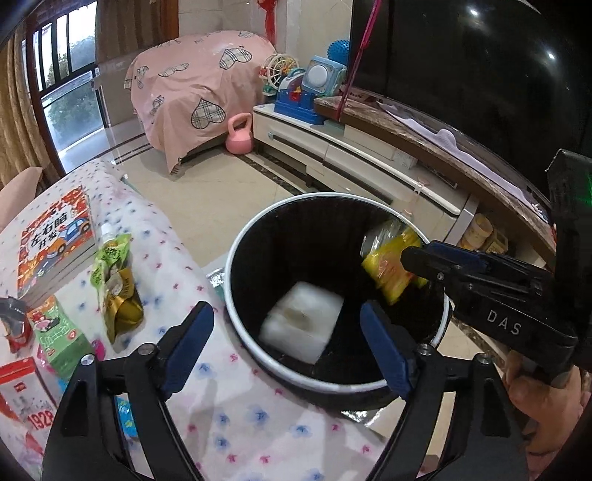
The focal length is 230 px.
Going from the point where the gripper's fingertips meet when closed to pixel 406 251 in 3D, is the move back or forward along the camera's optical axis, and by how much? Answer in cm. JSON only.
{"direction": "forward", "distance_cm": 2.3}

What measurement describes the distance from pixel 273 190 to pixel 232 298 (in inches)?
39.33

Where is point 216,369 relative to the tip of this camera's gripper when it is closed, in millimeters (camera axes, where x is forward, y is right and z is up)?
(20, -52, -62)

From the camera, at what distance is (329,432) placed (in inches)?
4.81

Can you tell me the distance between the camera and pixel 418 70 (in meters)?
0.586

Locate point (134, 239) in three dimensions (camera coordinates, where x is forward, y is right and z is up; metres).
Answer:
(0.233, -0.181, 0.004)

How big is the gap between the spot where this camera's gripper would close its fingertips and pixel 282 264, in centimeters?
15.8

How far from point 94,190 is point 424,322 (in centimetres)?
52.6

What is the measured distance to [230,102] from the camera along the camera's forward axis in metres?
1.133

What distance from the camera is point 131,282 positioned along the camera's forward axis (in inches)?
6.54

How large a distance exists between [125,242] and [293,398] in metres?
0.225

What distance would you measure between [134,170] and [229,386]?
1683 millimetres

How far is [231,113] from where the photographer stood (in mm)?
1181

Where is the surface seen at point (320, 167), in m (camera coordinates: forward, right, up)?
(0.988, 0.161, 0.343)

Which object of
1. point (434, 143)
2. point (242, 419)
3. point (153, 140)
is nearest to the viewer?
point (242, 419)

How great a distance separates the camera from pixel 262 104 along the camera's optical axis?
1173mm

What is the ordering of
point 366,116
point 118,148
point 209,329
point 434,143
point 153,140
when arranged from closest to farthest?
point 209,329 → point 434,143 → point 366,116 → point 153,140 → point 118,148

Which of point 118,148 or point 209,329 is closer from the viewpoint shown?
point 209,329

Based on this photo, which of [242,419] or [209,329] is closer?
[209,329]

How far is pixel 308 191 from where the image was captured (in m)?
1.115

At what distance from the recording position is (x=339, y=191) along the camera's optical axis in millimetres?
966

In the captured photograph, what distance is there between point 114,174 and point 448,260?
577 mm

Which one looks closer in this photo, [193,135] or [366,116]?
[366,116]

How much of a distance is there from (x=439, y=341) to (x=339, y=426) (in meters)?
0.101

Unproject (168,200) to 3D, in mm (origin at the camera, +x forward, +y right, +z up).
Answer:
(1064, -605, 225)

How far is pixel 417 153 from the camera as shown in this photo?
24.54 inches

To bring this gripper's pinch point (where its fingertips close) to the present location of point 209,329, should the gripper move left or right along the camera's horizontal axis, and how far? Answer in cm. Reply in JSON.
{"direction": "left", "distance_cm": 3.7}
